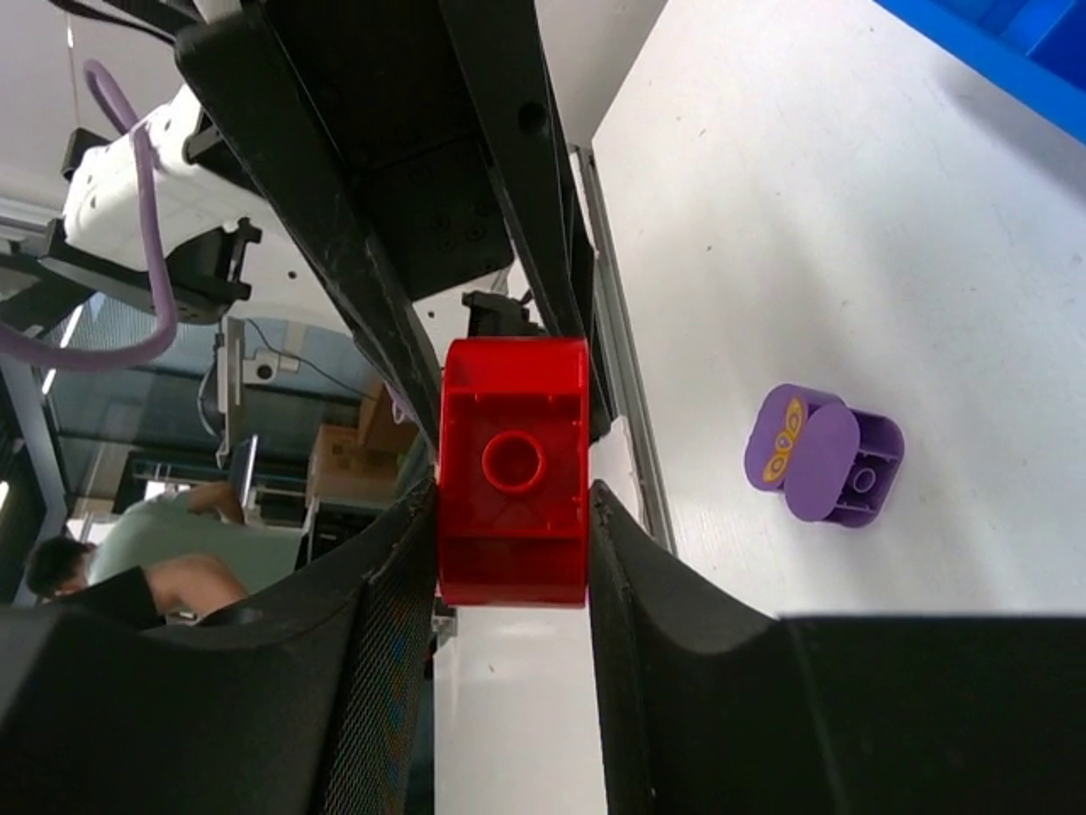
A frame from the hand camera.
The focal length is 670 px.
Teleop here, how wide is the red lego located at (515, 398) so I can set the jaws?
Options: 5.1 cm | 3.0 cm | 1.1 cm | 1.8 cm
3.0 cm
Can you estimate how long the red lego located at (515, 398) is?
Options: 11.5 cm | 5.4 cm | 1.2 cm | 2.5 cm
5.4 cm
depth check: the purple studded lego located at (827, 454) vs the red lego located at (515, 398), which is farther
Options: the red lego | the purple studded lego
the purple studded lego
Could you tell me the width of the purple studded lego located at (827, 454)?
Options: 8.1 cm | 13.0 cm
8.1 cm
